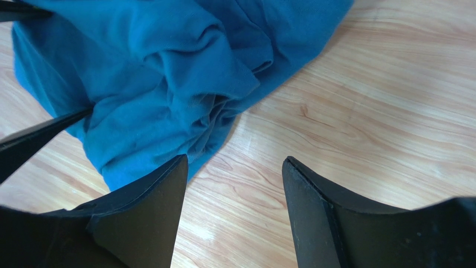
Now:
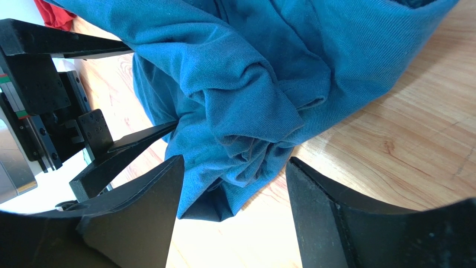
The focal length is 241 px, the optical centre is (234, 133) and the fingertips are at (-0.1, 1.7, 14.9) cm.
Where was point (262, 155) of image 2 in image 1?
[213, 124]
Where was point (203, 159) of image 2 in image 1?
[149, 139]
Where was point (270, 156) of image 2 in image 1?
[217, 127]
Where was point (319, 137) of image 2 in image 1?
[249, 113]
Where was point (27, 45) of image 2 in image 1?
out of view
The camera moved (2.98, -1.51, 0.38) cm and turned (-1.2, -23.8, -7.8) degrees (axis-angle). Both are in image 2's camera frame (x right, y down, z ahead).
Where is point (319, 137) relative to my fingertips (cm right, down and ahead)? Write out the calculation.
Match in image 1: (249, 113)
Lens distortion: small
Without the rotation = (249, 113) rotated by (1.2, 23.8, 7.8) degrees = (362, 115)
Parallax in x = 362 − 319 = 43 px
Pixels from centre = 362 − 234 = 128 px
Depth = (focal length × move right − pixels from centre × move ahead) / parallax = (241 × 2.98 − 128 × 0.38) / 43 = (718.18 − 48.64) / 43 = 669.54 / 43 = 15.6 cm
Right of the camera = (x − centre x) × depth / focal length = (319 − 234) × 15.6 / 241 = 5.5 cm
Down from the camera = (y − centre y) × depth / focal length = (137 − 133) × 15.6 / 241 = 0.3 cm
Offset = (right, down, depth) − fingertips = (5.5, 0.3, 15.6) − (-0.1, 1.7, 14.9) = (5.6, -1.4, 0.7) cm
Would the fingertips close on that exact spot? no
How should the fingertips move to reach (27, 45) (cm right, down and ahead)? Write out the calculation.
Match in image 1: out of view, so can't triangulate
Depth by eye ≈ 15.5 cm
Right of the camera ≈ -13.5 cm
Down from the camera ≈ -5.7 cm
Offset = (right, down, depth) − fingertips = (-13.5, -5.7, 15.5) − (-0.1, 1.7, 14.9) = (-13.4, -7.4, 0.6) cm
Would the fingertips close on that exact spot? no
